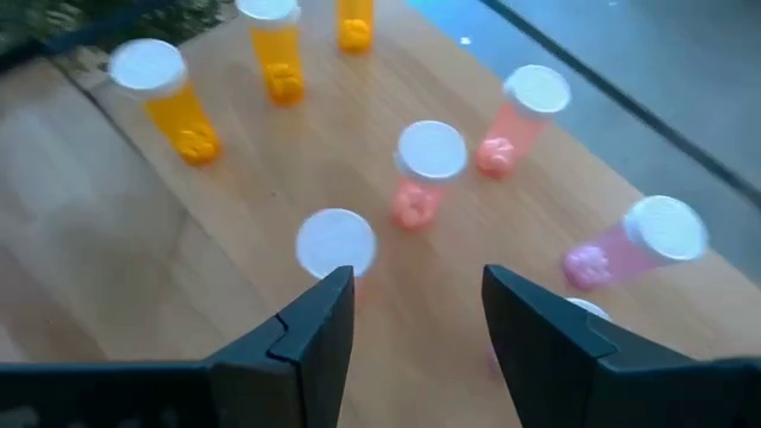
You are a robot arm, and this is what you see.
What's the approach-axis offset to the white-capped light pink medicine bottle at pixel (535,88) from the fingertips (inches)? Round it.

about 3 inches

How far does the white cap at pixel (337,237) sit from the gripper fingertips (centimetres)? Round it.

about 4 centimetres

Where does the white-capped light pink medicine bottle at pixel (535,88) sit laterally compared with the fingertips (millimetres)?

right by 53 millimetres

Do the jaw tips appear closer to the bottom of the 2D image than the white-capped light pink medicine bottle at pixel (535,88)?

yes

